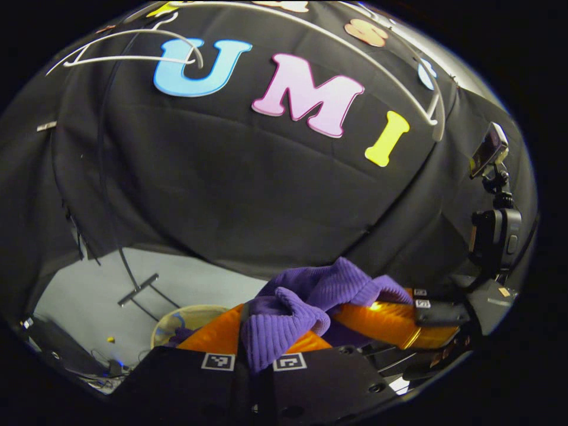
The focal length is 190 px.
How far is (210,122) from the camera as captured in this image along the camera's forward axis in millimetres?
542

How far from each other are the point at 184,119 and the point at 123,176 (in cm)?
39.9

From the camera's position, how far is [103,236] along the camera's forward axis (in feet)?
2.27

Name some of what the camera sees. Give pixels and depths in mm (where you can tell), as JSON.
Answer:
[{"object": "white hanger", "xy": [403, 89]}, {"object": "purple knitted garment", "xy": [325, 284]}, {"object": "grey floor", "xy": [194, 284], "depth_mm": 849}]

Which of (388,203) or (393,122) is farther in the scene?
(388,203)

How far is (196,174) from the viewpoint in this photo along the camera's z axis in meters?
0.65

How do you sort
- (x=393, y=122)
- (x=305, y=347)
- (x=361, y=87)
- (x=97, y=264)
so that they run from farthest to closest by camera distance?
(x=97, y=264) → (x=393, y=122) → (x=361, y=87) → (x=305, y=347)

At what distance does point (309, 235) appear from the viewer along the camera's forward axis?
896 mm

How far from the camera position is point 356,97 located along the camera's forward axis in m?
0.52

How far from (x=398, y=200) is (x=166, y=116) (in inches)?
42.43

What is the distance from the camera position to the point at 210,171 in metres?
0.65

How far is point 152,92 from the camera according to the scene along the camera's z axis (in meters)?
0.41

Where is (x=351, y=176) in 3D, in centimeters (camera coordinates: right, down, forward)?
(27.7, -16.7, 71.9)

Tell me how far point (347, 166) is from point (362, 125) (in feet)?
0.64

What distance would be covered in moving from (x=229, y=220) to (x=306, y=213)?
1.109ft

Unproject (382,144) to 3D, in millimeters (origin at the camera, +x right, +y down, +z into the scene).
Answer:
(401, -304, 634)

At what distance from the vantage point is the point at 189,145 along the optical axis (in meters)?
0.57

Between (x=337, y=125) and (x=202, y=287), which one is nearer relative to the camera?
(x=337, y=125)
